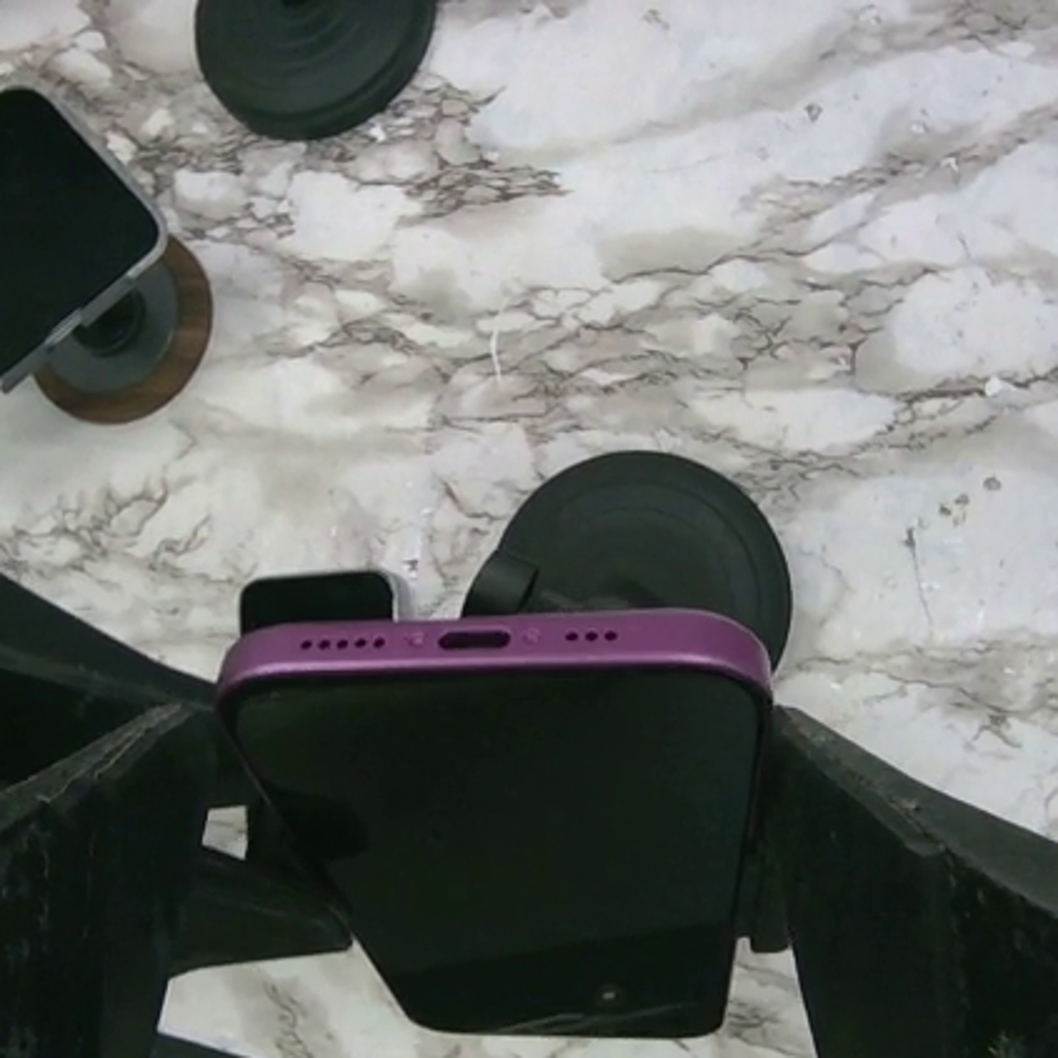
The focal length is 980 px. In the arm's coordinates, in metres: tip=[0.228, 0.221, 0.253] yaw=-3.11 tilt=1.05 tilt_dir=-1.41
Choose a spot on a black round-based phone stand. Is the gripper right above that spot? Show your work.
Black round-based phone stand: pixel (298, 68)
Spot straight below the gripper: (477, 736)
Gap right in the image ≈ -0.136 m
Gap up in the image ≈ 0.299 m
Image right, in the arm's axes = (cos(yaw), sin(yaw)) = (cos(-3.11), sin(-3.11)) = (-1.000, -0.032)
Image up, in the arm's axes = (-sin(yaw), cos(yaw)) = (0.032, -1.000)
Move = gap right · image right + gap up · image up = -0.136 · (-1.000, -0.032) + 0.299 · (0.032, -1.000) = (0.146, -0.295) m
New position = tip + move = (0.228, 0.221) + (0.146, -0.295) = (0.374, -0.074) m
Distance to move = √(0.146² + (-0.295)²) = 0.329 m
Lined up (within 0.02 m)? 0.329 ≥ 0.02, so no
